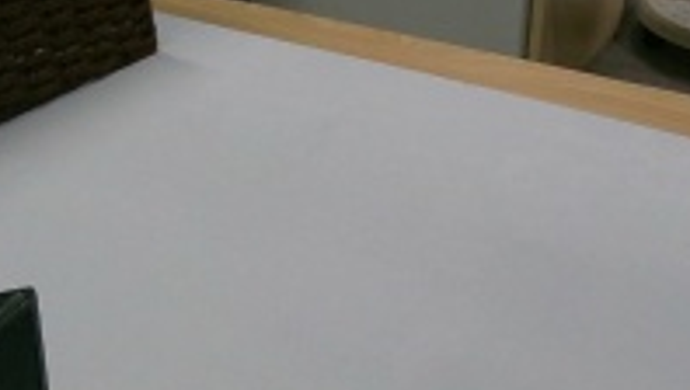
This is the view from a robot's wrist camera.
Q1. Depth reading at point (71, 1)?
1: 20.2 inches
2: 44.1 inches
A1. 1

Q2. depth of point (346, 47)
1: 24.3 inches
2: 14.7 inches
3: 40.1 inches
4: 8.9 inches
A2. 1

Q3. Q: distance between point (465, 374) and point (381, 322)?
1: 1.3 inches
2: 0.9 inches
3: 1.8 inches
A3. 3

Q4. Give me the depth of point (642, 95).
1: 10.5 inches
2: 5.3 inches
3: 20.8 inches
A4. 3

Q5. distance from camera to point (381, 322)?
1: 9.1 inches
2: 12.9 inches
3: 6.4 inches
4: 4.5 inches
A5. 2

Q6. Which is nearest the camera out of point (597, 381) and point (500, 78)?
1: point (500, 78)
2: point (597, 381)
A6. 2

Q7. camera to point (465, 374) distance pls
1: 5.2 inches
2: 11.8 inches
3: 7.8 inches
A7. 2

